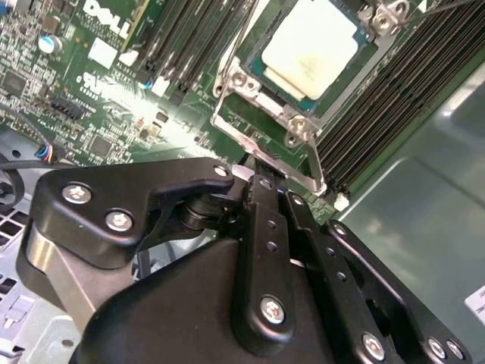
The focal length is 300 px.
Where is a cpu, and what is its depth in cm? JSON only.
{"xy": [311, 47], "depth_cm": 16.7}
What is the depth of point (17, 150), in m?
0.21
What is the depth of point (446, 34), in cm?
17.2
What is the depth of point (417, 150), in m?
0.19
